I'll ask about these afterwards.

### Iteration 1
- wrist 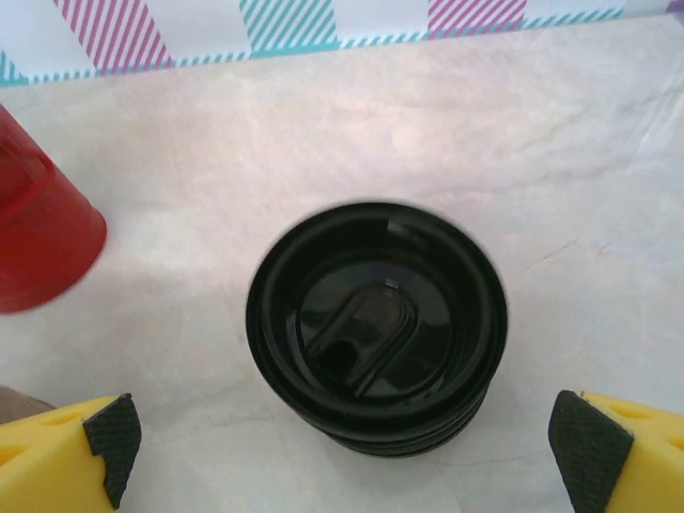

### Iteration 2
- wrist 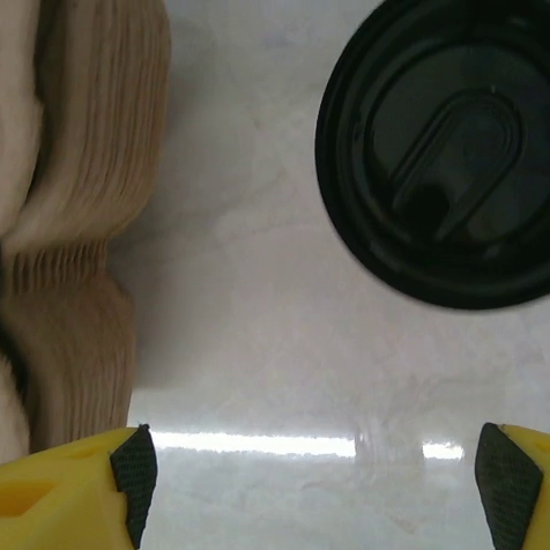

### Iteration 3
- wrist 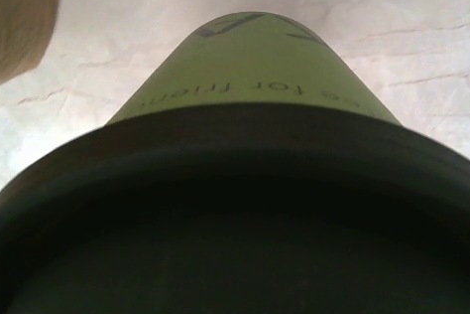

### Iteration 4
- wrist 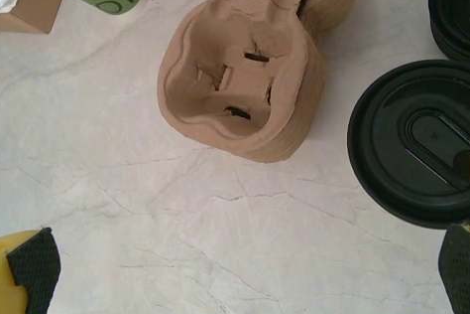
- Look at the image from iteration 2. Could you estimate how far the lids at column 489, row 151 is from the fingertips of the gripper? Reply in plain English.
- Approximately 0.099 metres.
